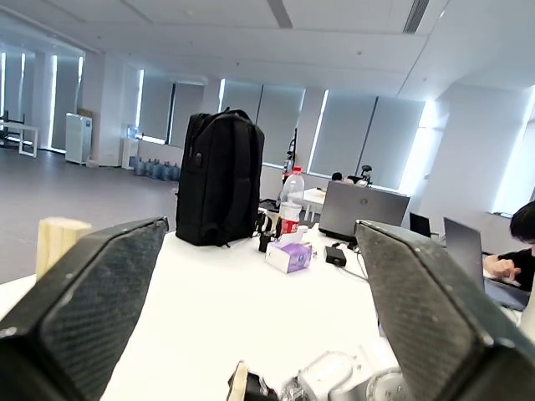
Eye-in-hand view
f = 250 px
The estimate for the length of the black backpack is 0.42 metres.
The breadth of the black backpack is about 0.25 metres.
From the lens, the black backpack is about 0.78 metres away.
